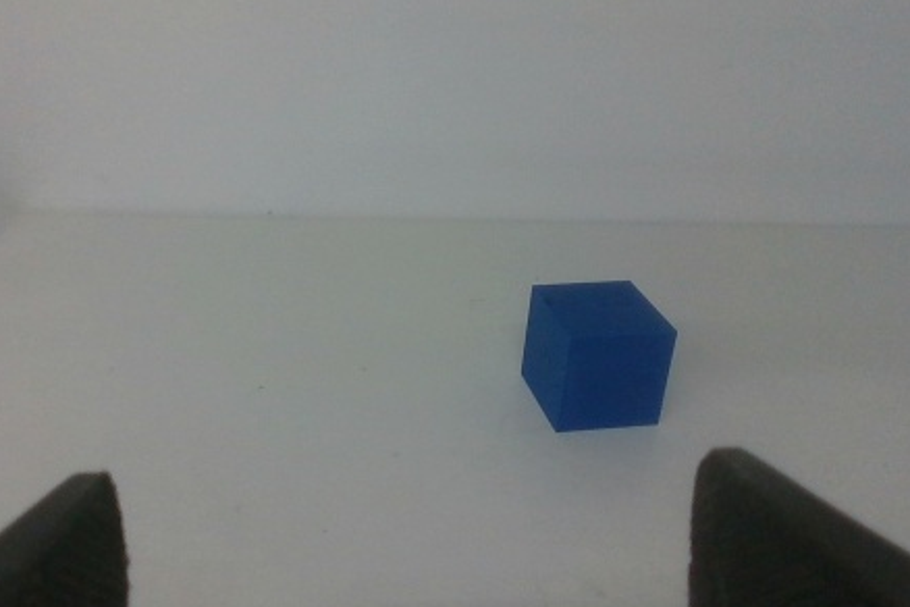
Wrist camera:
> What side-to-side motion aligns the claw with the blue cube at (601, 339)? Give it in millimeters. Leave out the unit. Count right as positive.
+92
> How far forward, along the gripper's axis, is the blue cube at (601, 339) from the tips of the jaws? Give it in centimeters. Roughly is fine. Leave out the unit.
28
